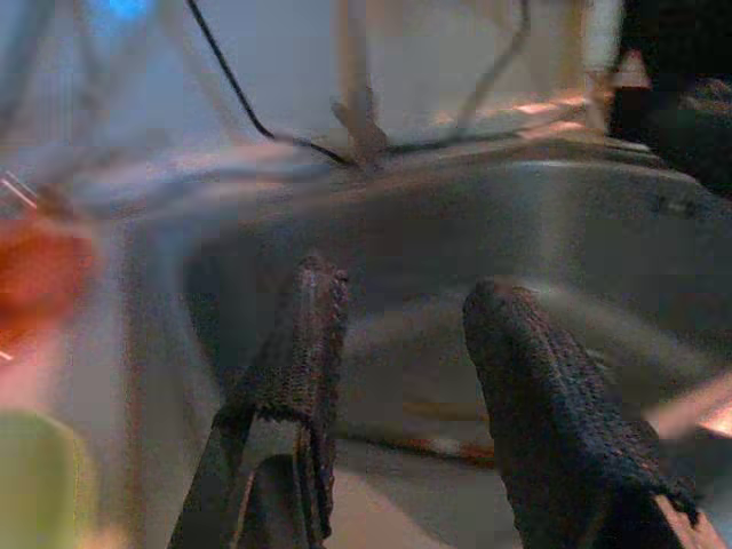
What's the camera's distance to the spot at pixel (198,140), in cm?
45.7
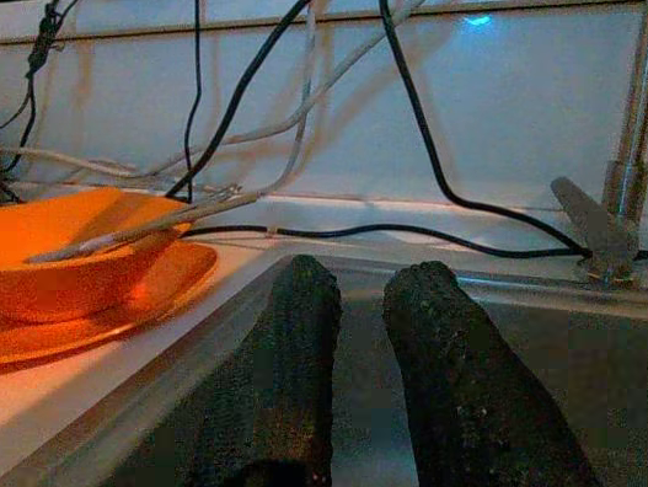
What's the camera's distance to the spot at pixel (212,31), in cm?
45.6
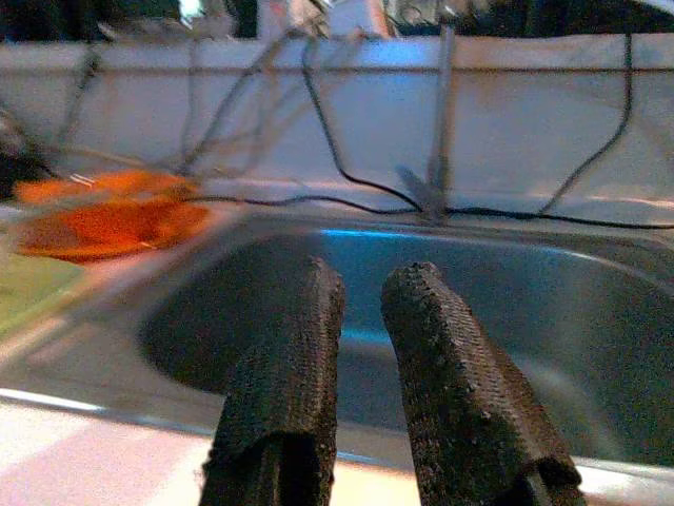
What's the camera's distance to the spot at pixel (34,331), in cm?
29.9
